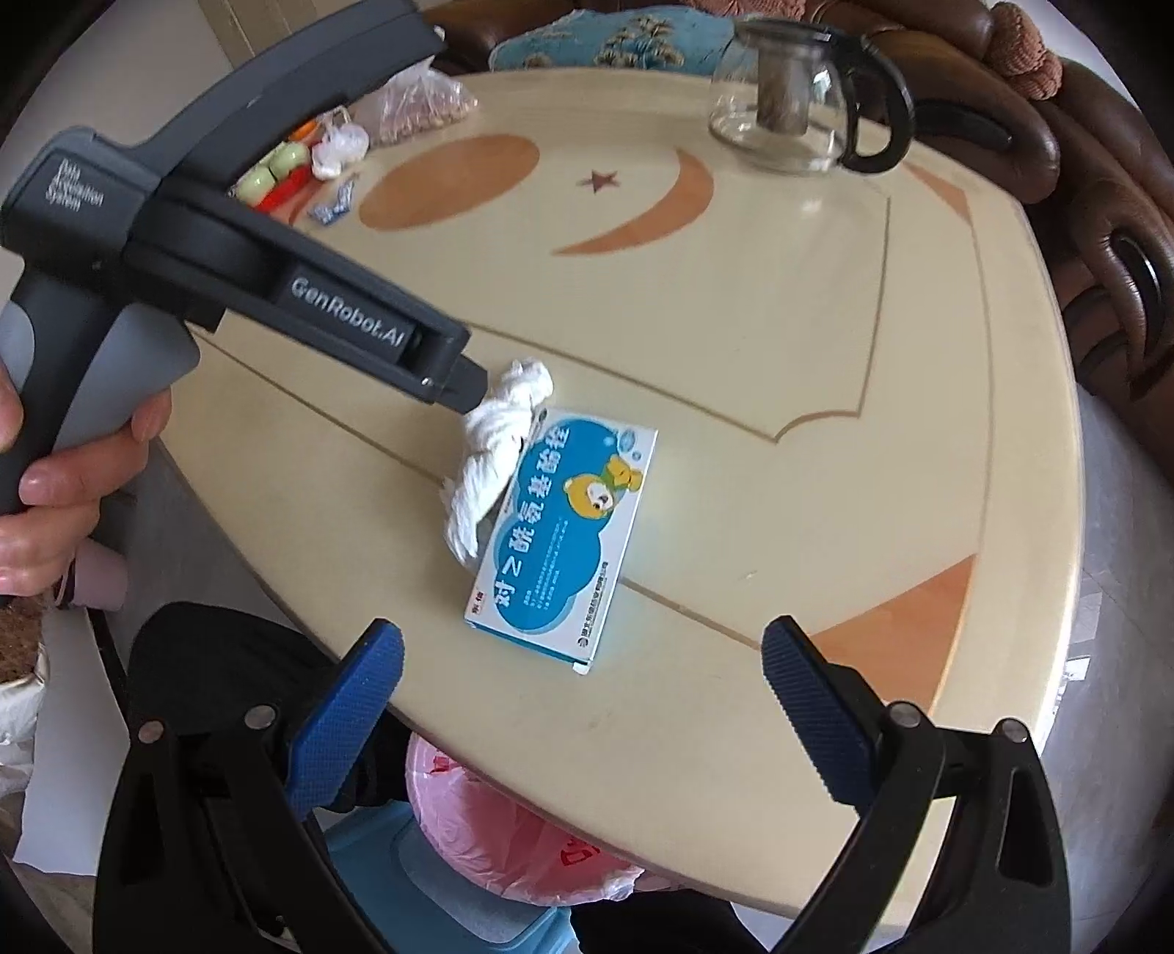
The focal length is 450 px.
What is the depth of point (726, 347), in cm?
23.8
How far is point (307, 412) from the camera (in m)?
0.27
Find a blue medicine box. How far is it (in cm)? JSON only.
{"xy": [561, 537], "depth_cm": 19.1}
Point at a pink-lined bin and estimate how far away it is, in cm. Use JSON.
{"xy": [513, 835], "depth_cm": 40.8}
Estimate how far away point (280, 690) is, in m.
0.30
